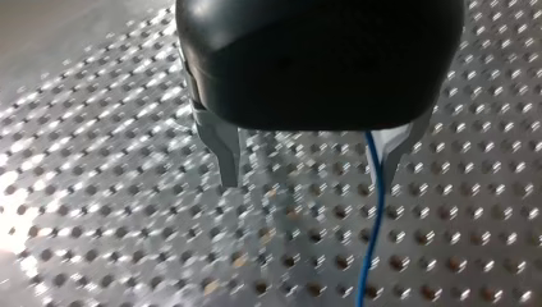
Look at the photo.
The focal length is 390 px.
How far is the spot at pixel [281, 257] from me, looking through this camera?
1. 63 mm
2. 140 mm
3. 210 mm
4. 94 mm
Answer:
3
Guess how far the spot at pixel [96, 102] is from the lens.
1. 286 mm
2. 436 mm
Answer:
1
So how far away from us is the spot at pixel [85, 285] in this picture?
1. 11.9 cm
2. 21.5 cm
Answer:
2
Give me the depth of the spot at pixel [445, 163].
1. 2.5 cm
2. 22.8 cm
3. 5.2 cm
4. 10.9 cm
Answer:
2
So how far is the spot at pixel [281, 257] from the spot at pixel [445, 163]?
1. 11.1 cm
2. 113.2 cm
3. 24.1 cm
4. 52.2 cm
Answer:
1
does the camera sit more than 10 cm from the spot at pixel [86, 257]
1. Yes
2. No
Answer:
1
